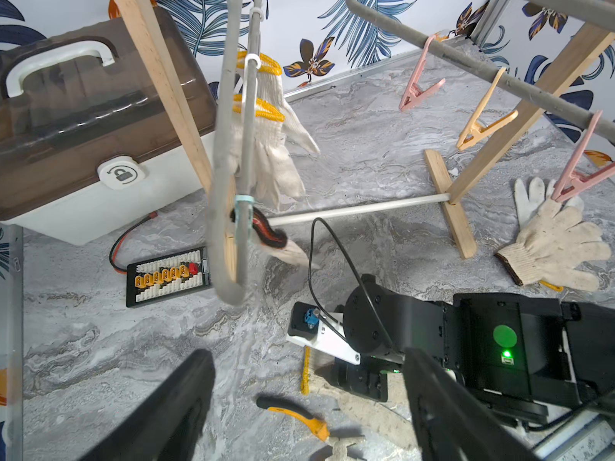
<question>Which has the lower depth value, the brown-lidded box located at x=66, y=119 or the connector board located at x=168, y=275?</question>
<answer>the brown-lidded box</answer>
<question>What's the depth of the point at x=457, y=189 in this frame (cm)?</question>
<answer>47.0 cm</answer>
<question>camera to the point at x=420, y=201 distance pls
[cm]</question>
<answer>49.6 cm</answer>
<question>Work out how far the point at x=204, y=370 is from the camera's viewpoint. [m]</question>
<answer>0.092 m</answer>
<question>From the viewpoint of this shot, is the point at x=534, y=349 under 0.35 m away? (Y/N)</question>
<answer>Y</answer>
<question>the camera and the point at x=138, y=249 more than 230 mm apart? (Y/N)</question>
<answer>Y</answer>
